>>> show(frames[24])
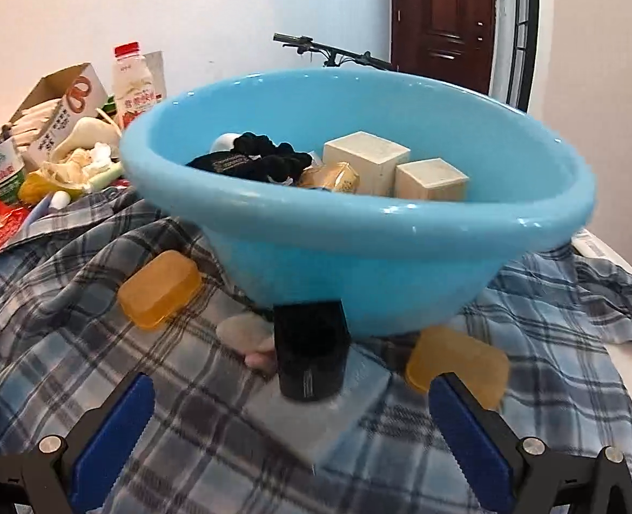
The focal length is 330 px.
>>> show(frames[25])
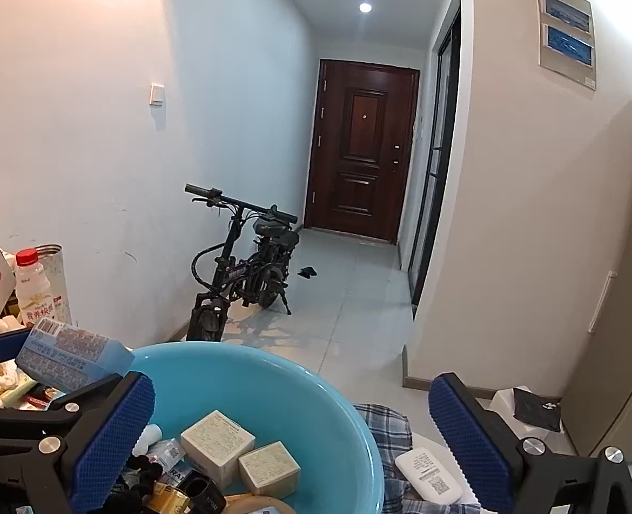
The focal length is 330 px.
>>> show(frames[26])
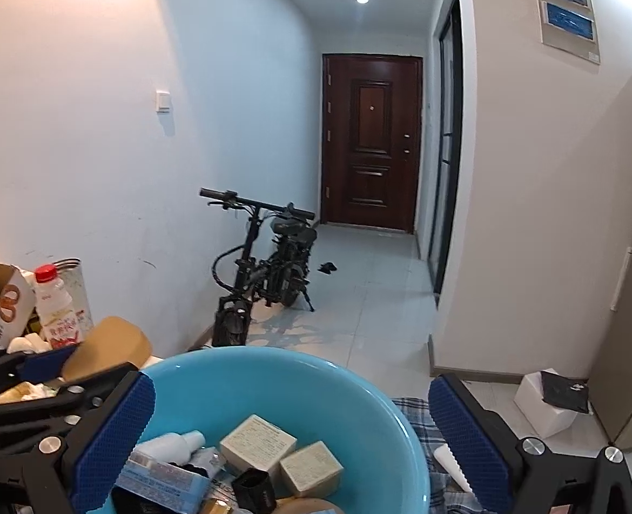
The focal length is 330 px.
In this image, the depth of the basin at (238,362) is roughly 34.8 centimetres.
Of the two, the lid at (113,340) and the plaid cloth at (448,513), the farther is the plaid cloth.
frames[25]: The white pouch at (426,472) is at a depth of 32.8 centimetres.
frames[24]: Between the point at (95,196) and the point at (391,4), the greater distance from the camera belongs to the point at (391,4).
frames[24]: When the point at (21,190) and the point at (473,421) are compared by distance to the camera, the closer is the point at (473,421).
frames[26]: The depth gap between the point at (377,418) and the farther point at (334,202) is 382.0 centimetres.
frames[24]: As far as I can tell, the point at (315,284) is 14.1 centimetres from the camera.
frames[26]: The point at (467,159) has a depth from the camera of 130.7 centimetres.
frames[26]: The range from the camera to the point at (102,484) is 6.1 centimetres.
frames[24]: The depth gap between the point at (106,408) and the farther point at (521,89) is 169.1 centimetres.
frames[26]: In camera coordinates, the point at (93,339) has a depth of 16.9 centimetres.
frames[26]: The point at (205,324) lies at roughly 179.0 centimetres from the camera.
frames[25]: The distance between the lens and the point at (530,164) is 115.2 centimetres.
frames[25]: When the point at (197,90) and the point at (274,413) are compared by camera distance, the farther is the point at (197,90).
